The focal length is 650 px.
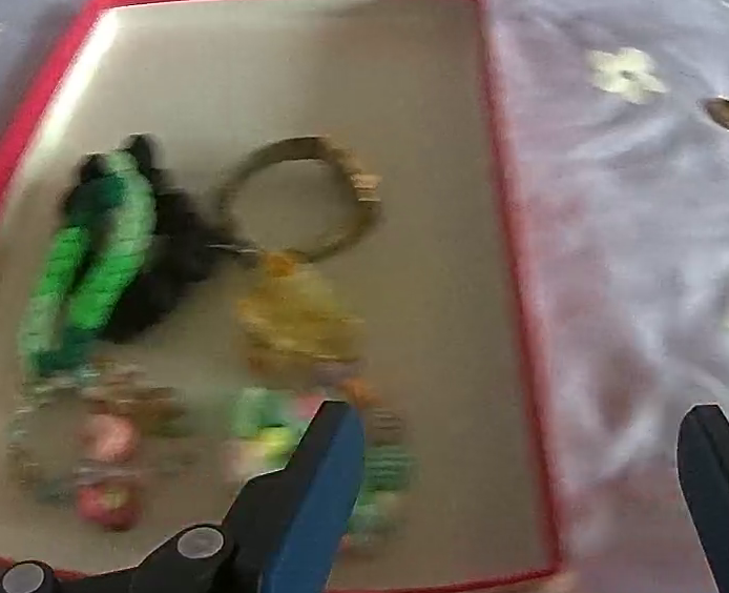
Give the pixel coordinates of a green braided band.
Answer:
(84, 281)

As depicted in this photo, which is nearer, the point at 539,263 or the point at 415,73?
the point at 539,263

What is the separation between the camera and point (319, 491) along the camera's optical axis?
0.095 metres

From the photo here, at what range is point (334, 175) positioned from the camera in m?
0.259

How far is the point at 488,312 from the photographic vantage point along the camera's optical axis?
0.725 feet

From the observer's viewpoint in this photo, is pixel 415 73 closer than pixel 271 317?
No

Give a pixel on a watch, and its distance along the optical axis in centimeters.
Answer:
(308,201), 25.2 centimeters

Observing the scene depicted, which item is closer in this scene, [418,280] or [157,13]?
[418,280]

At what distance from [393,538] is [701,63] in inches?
11.53

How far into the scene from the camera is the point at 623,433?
19.5cm

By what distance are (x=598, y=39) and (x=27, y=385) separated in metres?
0.314

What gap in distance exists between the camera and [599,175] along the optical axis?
0.858ft

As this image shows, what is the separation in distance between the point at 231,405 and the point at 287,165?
0.105 m

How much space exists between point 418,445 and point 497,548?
4.0 cm

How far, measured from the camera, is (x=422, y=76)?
0.954 ft

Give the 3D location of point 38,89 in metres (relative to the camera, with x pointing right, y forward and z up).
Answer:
(-0.156, 0.263, 0.089)

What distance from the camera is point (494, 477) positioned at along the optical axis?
0.618 ft

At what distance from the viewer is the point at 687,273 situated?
9.15 inches

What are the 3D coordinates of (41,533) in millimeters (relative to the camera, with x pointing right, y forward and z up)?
(-107, 180, -75)

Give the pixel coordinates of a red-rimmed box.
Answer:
(506, 252)
